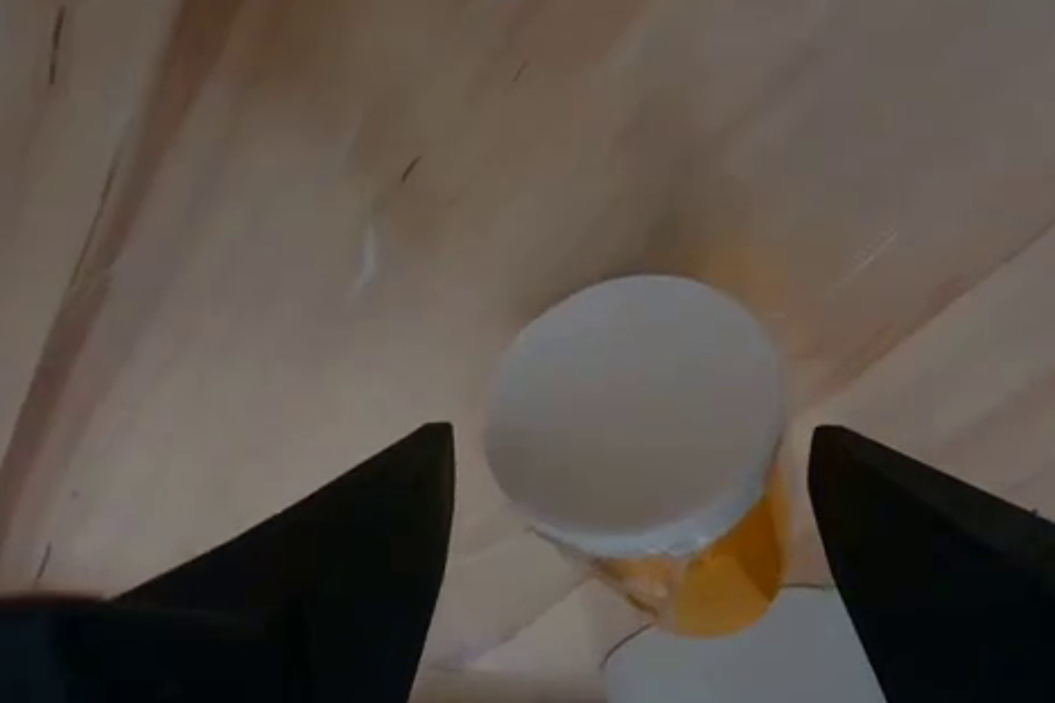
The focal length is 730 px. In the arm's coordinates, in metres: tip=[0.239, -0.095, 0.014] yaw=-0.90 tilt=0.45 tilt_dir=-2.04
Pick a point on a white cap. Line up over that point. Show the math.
White cap: at (635, 408)
Where the gripper would land: (643, 461)
Gap right in the picture ≈ -0.001 m
Gap up in the picture ≈ 0.011 m
Picture right, in the arm's axes = (cos(yaw), sin(yaw)) = (cos(-0.90), sin(-0.90)) = (0.622, -0.783)
Picture up, in the arm's axes = (-sin(yaw), cos(yaw)) = (0.783, 0.622)
Move = gap right · picture right + gap up · picture up = -0.001 · (0.622, -0.783) + 0.011 · (0.783, 0.622) = (0.008, 0.008) m
Target = tip + move = (0.239, -0.095) + (0.008, 0.008) = (0.247, -0.087) m
Distance to move = √(0.008² + 0.008²) = 0.011 m
Lined up to begin with (within 0.02 m)? 0.011 < 0.02, so yes
